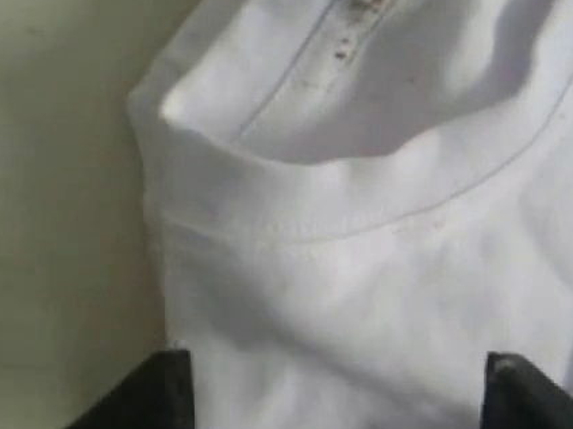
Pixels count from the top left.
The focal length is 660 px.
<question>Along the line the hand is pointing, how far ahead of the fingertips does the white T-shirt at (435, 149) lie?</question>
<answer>That'd be 54 mm.</answer>
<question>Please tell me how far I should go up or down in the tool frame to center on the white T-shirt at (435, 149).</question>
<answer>You'd move 33 mm up.</answer>
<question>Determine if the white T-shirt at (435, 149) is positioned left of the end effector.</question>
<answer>no</answer>
